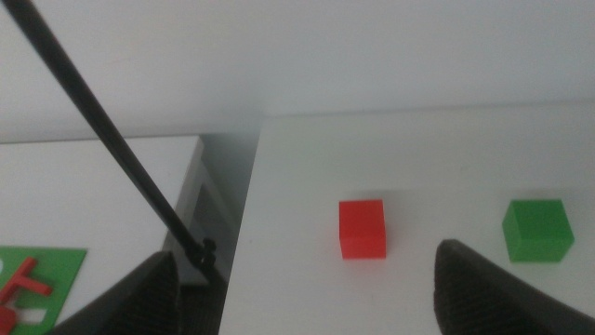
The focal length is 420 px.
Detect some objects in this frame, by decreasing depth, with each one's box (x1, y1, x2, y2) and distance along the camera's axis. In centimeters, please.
1. green board: [0, 247, 86, 335], 53.6 cm
2. red plastic part: [0, 257, 52, 304], 51.7 cm
3. red plastic part: [339, 199, 386, 259], 45.6 cm
4. green cube: [502, 200, 575, 262], 41.9 cm

